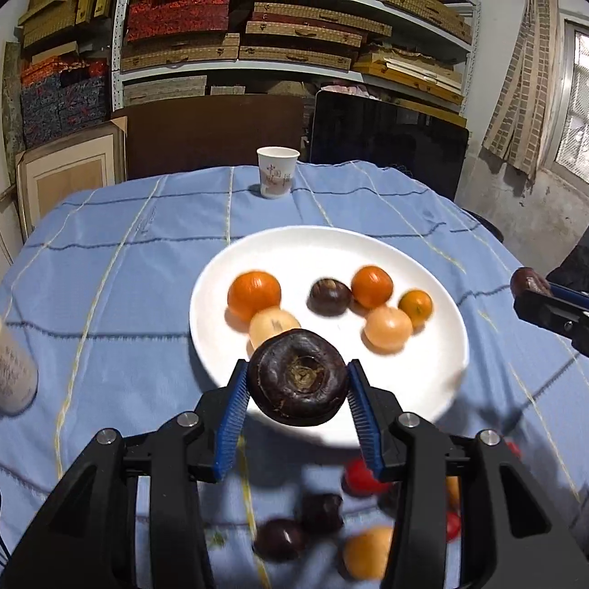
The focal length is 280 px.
farther object (the dark screen near [388, 136] | the blue striped tablecloth near [120, 272])	the dark screen
deeper of the dark brown round fruit near [299, 376] and the paper cup near [277, 172]	the paper cup
distance the blue striped tablecloth near [120, 272] to the white plate near [320, 247]	10 inches
camera range to the small dark fruit near [330, 297]	10 inches
